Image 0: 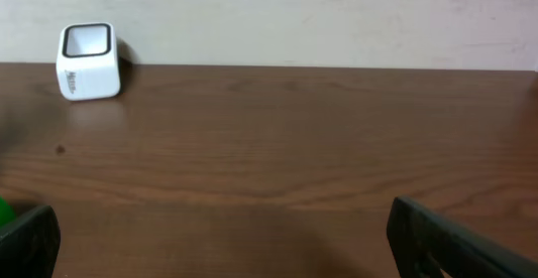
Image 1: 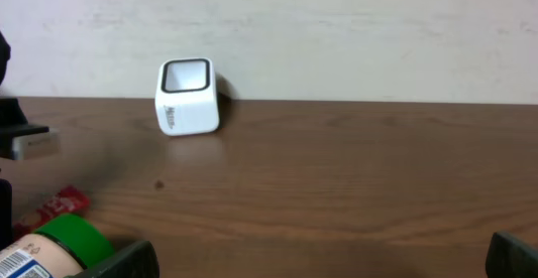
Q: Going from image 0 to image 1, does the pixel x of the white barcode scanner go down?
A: no
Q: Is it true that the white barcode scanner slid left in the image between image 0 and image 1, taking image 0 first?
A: no
